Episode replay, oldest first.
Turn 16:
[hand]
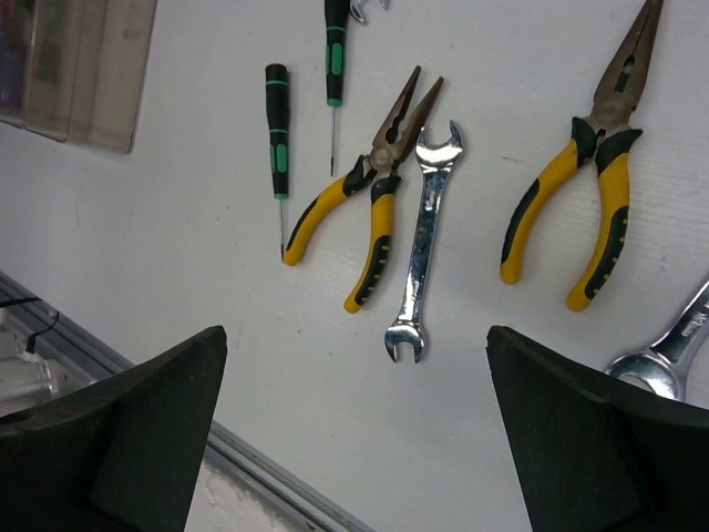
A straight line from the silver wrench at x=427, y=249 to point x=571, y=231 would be 0.08 meters long.
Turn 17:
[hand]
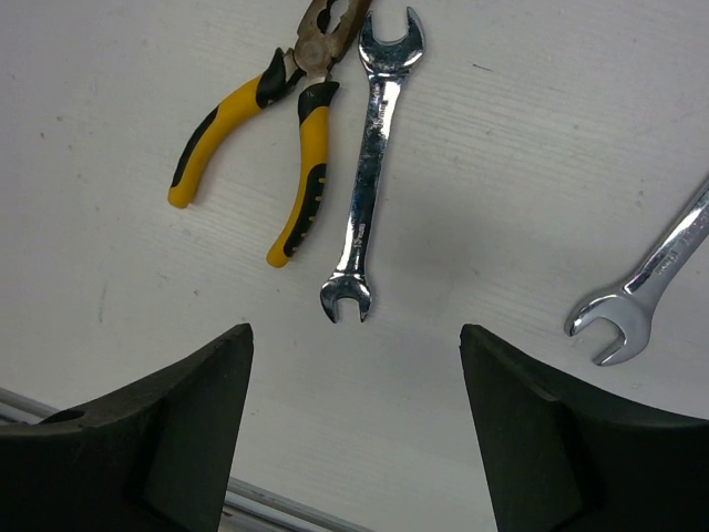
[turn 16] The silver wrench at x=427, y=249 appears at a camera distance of 0.28 meters.
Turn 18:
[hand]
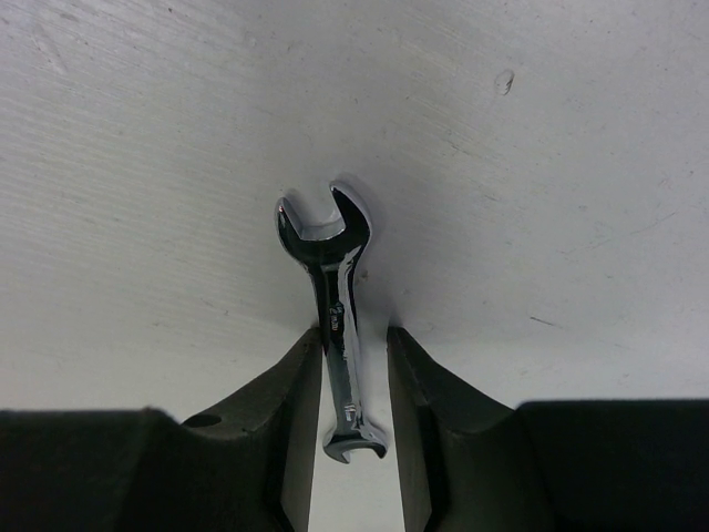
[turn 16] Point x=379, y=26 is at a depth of 0.29 meters.
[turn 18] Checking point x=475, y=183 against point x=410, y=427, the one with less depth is point x=410, y=427.
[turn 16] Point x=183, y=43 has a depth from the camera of 0.39 meters.
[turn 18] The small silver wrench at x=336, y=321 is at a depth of 0.13 meters.
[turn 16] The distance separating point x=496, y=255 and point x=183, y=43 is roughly 0.33 meters.
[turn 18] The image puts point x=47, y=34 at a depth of 0.08 meters.
